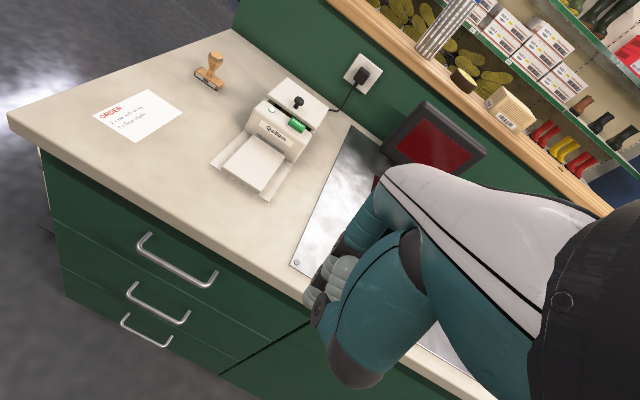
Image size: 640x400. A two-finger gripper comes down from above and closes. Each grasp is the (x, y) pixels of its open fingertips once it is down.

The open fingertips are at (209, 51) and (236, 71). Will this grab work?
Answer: No

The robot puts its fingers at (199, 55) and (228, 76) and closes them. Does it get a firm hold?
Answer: Yes

